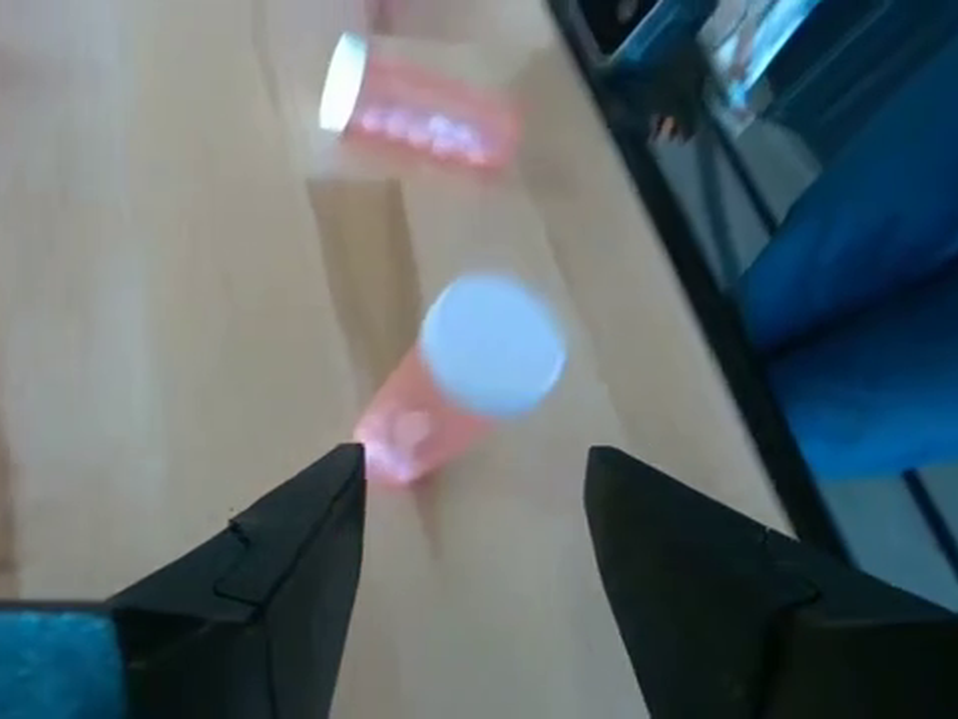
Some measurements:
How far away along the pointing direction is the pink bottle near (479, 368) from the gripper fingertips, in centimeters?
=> 1.3 cm
